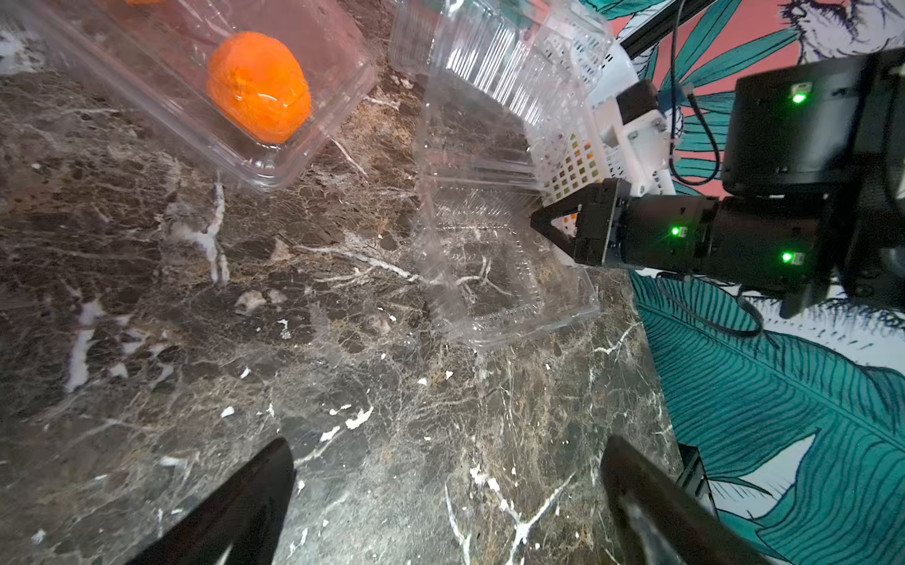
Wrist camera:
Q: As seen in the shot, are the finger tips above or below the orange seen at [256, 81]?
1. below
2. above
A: 1
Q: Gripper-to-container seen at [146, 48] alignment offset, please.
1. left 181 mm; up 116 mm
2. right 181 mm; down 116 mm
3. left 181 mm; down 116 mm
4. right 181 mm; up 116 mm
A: 1
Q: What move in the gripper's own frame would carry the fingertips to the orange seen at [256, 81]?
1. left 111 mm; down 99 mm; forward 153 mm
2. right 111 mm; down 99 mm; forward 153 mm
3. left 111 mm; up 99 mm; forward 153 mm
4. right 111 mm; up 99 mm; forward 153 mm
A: 3
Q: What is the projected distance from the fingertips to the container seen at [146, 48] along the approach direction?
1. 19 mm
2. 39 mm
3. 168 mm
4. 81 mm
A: 3
